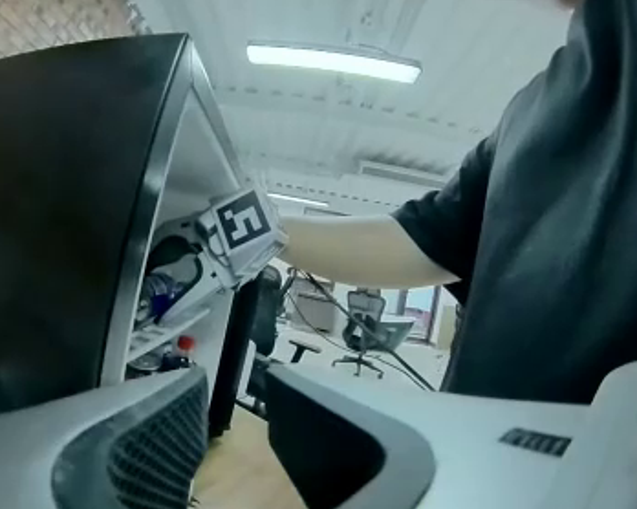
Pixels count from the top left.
Pixel (414, 151): how much farther than pixel (79, 176)? (Unit: metres) Digits only.

3.68

Report the depth value at pixel (279, 26). (Unit: metres) Digits only.

1.86

Judging by depth only, is pixel (376, 11) nearer to the viewer than pixel (427, 79)? (Y/N)

Y

What depth does the camera see pixel (222, 54) at? (Unit: metres) Digits only.

2.18

need distance pixel (79, 176) to pixel (226, 11)
(Unit: metres) Digits only.

2.52

Report the point-to-point distance between pixel (279, 26) and pixel (376, 11). (Unit: metres) Digits only.

0.78

